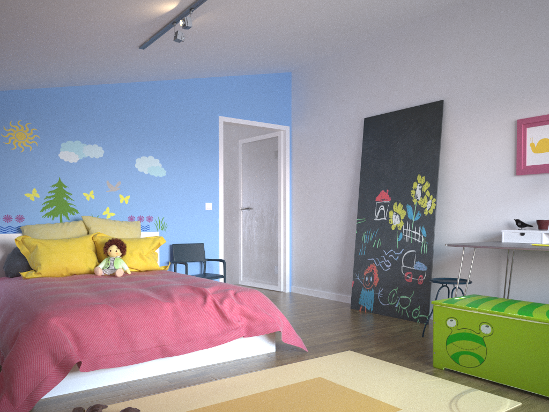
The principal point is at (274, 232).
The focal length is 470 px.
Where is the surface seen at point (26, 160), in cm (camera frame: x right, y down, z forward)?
(-225, -65, 430)

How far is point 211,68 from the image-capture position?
492 centimetres

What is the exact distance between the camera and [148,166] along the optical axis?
4989mm

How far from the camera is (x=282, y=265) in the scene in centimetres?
614

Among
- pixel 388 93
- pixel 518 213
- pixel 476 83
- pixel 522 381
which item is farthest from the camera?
pixel 388 93

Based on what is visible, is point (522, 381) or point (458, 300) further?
point (458, 300)

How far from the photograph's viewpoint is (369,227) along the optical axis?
4865 mm

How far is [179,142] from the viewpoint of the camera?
5186mm

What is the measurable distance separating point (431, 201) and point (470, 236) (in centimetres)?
46

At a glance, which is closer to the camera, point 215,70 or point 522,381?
point 522,381

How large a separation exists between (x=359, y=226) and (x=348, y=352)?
1.93 m

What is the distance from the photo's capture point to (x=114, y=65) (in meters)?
4.03

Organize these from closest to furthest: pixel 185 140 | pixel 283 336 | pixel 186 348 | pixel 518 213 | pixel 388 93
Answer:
1. pixel 186 348
2. pixel 283 336
3. pixel 518 213
4. pixel 388 93
5. pixel 185 140

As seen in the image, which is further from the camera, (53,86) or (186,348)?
(53,86)

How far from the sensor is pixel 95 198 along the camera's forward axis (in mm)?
4671

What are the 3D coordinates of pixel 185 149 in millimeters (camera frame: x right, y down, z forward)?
(-978, -906, 5235)

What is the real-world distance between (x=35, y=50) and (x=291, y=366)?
2.72 metres

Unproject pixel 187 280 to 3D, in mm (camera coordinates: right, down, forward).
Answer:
(-660, 371, 3617)

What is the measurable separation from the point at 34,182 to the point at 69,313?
2.24 metres

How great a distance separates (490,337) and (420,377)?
0.46 meters

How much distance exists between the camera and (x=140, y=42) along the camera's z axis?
11.5ft

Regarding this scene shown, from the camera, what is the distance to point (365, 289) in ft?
15.9

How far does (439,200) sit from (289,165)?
2249mm
